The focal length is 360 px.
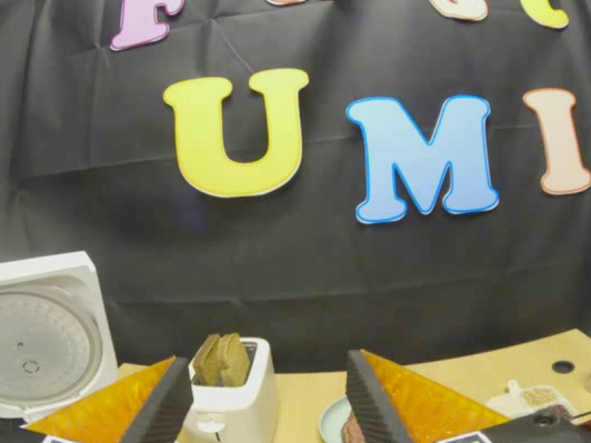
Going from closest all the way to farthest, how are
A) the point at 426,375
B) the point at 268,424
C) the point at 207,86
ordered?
1. the point at 268,424
2. the point at 426,375
3. the point at 207,86

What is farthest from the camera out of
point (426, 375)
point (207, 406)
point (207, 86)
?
point (207, 86)

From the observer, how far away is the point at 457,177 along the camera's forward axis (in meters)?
0.771

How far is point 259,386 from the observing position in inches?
19.42

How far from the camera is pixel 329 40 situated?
2.529ft

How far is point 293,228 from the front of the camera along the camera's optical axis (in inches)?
32.70

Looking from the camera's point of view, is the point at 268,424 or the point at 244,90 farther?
the point at 244,90

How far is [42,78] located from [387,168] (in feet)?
3.476

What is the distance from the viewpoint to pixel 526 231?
2.518 ft

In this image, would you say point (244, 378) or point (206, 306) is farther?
point (206, 306)

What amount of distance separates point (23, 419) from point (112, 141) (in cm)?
77.6

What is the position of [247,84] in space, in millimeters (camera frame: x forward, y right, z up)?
(807, -114, 382)

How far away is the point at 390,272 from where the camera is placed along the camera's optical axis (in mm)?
824

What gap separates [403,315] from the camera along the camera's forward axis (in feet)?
2.747

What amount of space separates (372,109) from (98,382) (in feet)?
2.684

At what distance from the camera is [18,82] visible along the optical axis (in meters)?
0.783

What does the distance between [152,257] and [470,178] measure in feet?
2.696

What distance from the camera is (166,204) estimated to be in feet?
2.757

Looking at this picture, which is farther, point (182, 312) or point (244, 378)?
point (182, 312)

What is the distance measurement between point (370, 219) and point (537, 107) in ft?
1.861

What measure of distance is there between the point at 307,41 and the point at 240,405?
0.885 meters

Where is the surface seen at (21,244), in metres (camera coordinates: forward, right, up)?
(0.825, -0.811, -0.089)

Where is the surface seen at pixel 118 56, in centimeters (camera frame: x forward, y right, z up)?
(81.4, -49.6, 53.7)
